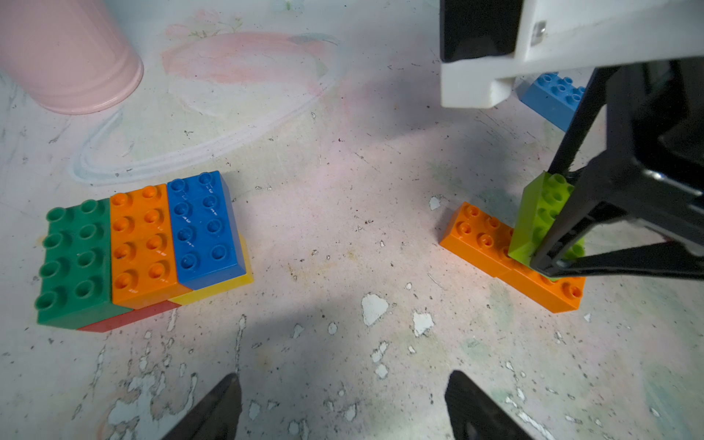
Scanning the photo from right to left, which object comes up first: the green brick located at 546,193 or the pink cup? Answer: The green brick.
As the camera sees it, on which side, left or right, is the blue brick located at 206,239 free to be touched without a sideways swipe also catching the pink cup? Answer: Right.
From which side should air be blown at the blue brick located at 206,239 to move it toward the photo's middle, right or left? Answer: Left.
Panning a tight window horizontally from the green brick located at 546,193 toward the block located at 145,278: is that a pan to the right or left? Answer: Left.
